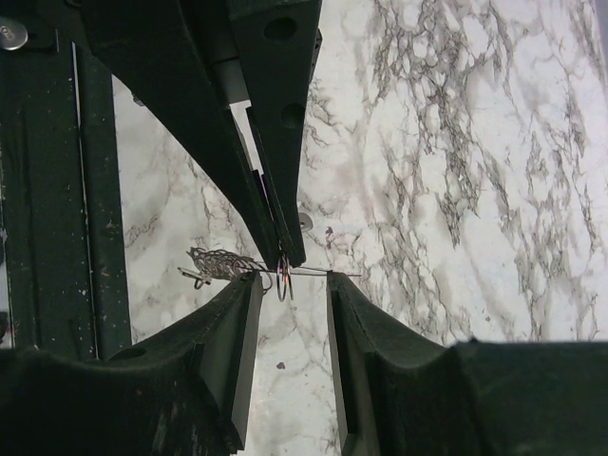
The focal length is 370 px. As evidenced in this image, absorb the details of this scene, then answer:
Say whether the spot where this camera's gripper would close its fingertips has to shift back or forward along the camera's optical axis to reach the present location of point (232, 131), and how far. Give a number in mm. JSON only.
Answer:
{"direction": "back", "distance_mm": 31}

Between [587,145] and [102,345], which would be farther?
[587,145]

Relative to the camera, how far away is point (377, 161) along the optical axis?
441mm

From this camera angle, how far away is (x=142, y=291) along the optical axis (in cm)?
35.1

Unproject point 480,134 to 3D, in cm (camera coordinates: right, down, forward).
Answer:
(23.1, -12.9, 49.4)

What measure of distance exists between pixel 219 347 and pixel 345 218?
0.34 metres

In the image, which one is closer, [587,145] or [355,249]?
[355,249]

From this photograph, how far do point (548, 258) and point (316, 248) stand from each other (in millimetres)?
347

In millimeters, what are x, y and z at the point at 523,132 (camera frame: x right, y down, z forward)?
(306, -138, 520)

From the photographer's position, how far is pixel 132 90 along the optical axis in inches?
3.67

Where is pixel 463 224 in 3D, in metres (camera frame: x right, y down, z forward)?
(0.200, -0.008, 0.475)

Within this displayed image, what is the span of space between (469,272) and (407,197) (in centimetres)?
12.9

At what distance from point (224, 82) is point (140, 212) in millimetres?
276

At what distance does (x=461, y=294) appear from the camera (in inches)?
18.34

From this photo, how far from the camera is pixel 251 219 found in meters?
0.15

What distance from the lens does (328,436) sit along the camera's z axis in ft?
1.31

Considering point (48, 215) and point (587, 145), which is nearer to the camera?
point (48, 215)

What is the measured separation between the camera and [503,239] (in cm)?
49.4

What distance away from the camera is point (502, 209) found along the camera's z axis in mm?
497

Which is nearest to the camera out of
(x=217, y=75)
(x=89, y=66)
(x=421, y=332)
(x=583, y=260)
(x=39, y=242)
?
(x=217, y=75)

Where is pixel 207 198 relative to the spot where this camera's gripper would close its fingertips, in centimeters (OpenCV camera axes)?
(-9.5, -5.2, 22.7)

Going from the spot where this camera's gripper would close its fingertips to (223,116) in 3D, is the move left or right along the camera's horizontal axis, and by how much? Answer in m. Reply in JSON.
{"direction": "left", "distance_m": 0.019}

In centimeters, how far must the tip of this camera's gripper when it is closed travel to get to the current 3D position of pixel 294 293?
25.4

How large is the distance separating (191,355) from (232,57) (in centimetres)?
8.5

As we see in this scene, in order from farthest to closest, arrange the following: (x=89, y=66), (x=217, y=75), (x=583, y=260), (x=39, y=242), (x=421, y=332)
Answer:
(x=583, y=260), (x=421, y=332), (x=89, y=66), (x=39, y=242), (x=217, y=75)

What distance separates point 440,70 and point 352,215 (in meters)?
0.23

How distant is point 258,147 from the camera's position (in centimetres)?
12.8
